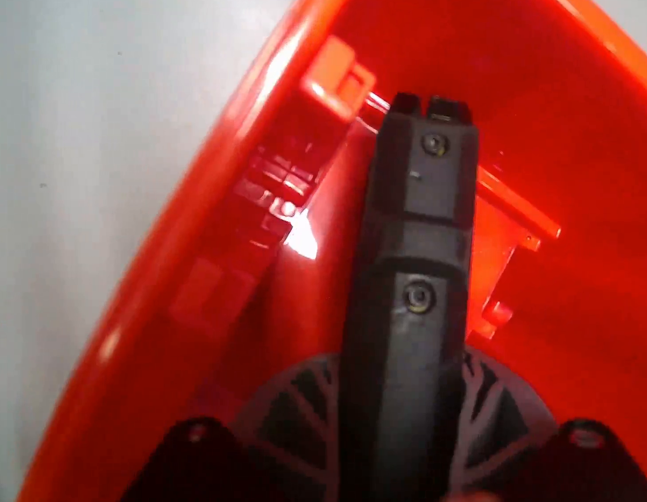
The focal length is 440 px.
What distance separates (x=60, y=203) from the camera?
0.380 feet

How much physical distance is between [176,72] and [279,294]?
0.222ft

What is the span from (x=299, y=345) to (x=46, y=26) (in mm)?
114

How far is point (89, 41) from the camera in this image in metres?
0.113

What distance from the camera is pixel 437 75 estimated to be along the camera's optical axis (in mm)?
99

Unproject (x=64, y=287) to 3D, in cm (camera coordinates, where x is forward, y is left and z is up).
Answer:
(11.8, 7.0, -1.0)

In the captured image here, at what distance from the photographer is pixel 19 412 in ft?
0.388

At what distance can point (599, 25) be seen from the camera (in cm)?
7.1

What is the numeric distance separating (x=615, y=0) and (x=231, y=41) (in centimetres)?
14.1

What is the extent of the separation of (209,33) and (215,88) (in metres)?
0.016

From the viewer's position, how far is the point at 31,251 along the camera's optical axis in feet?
0.380

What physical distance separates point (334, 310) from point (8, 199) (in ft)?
0.310

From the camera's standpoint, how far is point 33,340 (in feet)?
0.385

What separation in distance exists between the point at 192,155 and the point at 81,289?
47 millimetres

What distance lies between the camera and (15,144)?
0.370ft

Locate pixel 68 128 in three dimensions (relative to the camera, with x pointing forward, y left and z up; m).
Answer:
(0.114, 0.069, 0.032)

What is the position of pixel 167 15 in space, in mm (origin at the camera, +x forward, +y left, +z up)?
(115, 44, 64)

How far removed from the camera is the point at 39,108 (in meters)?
0.113
